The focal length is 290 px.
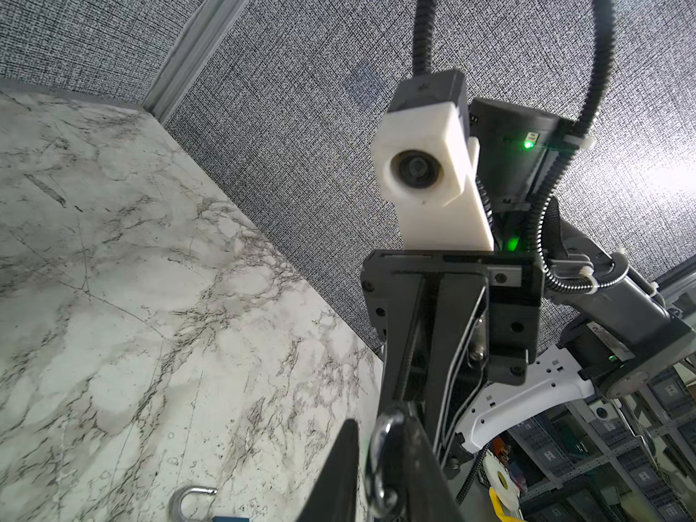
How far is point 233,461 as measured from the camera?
0.327 m

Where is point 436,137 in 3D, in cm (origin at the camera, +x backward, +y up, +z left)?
(-10.1, 4.0, -3.2)

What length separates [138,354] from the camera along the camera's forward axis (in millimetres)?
332

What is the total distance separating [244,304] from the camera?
490mm

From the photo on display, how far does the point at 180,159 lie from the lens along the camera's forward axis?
608mm

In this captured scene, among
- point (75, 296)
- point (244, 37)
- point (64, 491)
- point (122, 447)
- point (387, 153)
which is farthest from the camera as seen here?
point (244, 37)

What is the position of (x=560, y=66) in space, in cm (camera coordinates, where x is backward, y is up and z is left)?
(-52.6, 35.0, -41.0)

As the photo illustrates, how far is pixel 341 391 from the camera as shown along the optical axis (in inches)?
20.68

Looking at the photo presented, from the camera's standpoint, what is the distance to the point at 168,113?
0.681 meters

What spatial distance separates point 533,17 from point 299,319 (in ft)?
2.249

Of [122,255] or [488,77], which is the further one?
[488,77]

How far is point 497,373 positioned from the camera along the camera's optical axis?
157mm

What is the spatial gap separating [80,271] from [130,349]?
0.097 meters

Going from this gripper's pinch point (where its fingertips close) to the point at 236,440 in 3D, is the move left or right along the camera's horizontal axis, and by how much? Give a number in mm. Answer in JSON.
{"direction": "left", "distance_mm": 134}

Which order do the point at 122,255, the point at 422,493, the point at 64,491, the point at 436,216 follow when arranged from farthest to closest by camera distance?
the point at 122,255, the point at 64,491, the point at 436,216, the point at 422,493

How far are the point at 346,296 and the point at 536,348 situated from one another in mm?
608

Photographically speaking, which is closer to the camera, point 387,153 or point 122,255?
point 387,153

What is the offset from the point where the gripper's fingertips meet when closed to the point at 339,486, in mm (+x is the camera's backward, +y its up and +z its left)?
(29, 7, 12)

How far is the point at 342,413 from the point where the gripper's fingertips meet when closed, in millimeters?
444

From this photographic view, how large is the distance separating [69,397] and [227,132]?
552mm

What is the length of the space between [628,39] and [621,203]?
28.6 cm

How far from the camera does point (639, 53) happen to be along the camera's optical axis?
49.4 centimetres

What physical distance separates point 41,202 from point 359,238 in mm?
495

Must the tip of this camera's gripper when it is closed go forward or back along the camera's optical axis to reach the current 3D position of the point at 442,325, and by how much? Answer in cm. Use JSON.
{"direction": "forward", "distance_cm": 3.5}

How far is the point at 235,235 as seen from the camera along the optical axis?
58.5 centimetres

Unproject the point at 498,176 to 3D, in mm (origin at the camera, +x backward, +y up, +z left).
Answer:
(-187, 53, -102)

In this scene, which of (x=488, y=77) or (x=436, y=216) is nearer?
(x=436, y=216)
